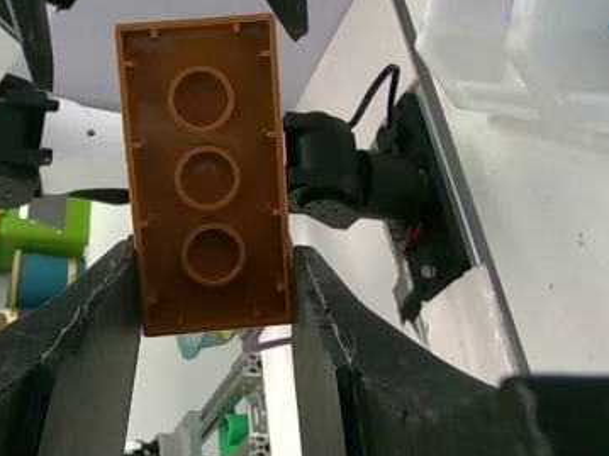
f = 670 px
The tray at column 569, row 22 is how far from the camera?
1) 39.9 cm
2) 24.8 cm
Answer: 1)
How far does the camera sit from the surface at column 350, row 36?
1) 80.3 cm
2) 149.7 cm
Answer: 1)
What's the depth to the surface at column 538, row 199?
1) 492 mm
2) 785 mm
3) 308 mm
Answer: 1)
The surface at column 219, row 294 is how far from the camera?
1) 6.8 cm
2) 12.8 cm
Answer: 2)
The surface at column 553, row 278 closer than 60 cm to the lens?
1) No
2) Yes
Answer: 2)
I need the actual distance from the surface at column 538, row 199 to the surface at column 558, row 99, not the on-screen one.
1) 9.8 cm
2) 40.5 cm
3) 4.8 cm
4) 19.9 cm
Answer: 1)
